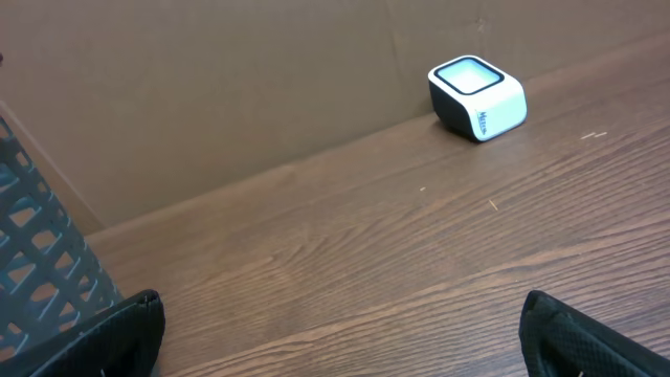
The horizontal direction the grey basket at (57, 286) must move in the image to reach the white barcode scanner is right.
Sliding the grey basket at (57, 286) over to the white barcode scanner would move it in the image in this vertical direction: up.
In distance from the camera, the grey basket at (57, 286) compared with the white barcode scanner is closer.
